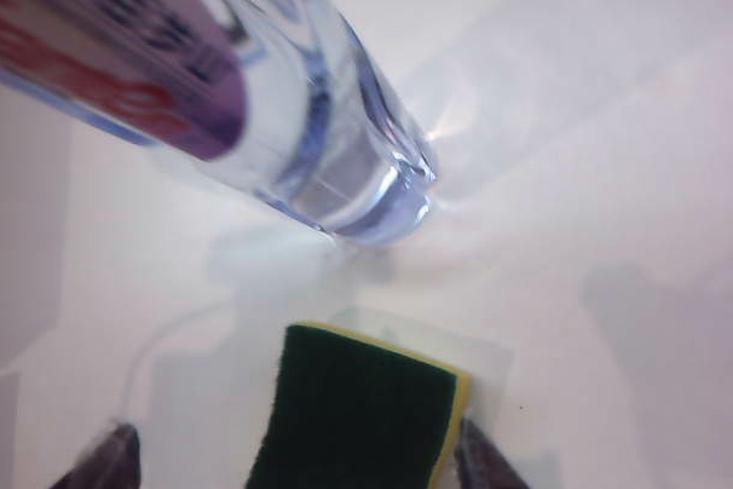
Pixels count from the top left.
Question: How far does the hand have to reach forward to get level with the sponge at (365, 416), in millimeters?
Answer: 70

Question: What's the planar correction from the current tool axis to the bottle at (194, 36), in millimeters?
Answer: 19 left, 57 up

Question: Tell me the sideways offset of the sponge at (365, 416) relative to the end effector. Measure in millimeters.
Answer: 12 right

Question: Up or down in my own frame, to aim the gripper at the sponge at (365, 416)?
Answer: down

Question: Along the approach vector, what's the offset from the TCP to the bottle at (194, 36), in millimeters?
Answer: 34

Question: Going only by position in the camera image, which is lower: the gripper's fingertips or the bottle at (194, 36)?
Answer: the gripper's fingertips

